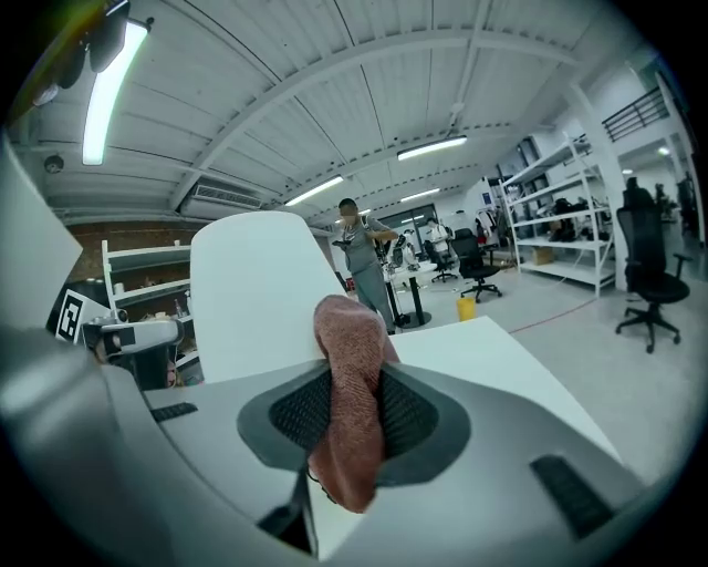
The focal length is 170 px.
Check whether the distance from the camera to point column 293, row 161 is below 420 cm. Yes.
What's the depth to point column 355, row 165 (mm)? That's 2785 mm.
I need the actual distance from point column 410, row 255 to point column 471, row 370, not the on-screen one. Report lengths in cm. Close to 356.8 cm.
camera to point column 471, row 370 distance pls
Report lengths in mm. Looks like 310 mm.
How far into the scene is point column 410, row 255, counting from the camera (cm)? Somewhere near 366.2 cm.
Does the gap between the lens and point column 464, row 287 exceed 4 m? No.
